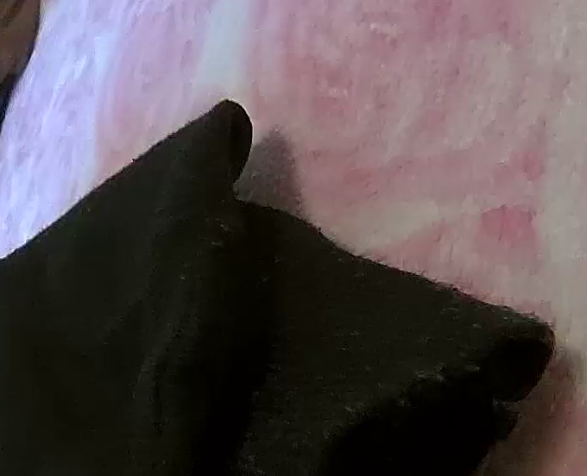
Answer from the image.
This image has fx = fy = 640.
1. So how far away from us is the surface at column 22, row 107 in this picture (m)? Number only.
0.492
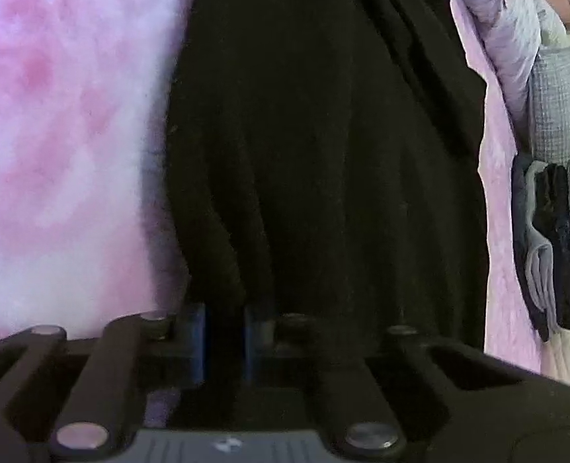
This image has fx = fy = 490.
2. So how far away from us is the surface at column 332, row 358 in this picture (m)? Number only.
0.088
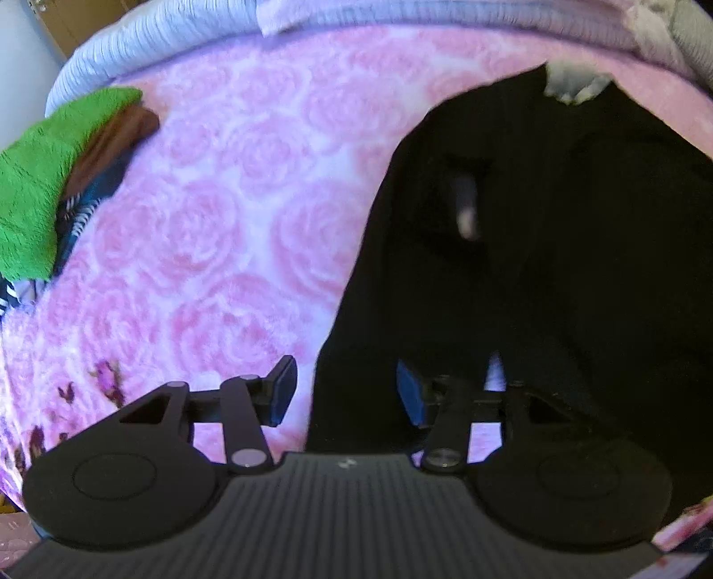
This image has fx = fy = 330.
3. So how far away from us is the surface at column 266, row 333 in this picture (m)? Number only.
0.241
